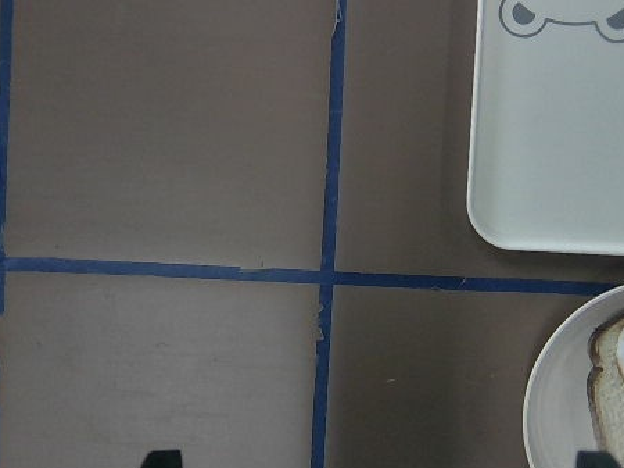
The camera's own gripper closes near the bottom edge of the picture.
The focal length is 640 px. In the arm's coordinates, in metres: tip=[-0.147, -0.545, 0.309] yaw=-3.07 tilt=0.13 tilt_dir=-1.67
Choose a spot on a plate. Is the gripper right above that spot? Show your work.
Plate: at (556, 400)
Spot straight below the gripper: (335, 321)
Gap right in the image ≈ 0.161 m
Gap up in the image ≈ -0.061 m
Image right, in the arm's axes = (cos(yaw), sin(yaw)) = (cos(-3.07), sin(-3.07)) = (-0.997, -0.072)
Image up, in the arm's axes = (-sin(yaw), cos(yaw)) = (0.072, -0.997)
Move = gap right × image right + gap up × image up = 0.161 × (-0.997, -0.072) + (-0.061) × (0.072, -0.997) = (-0.165, 0.049) m
New position = tip + move = (-0.147, -0.545) + (-0.165, 0.049) = (-0.312, -0.496) m
Length of the move = √((-0.165)² + 0.049²) = 0.172 m
Lined up (within 0.02 m)? 0.172 ≥ 0.02, so no
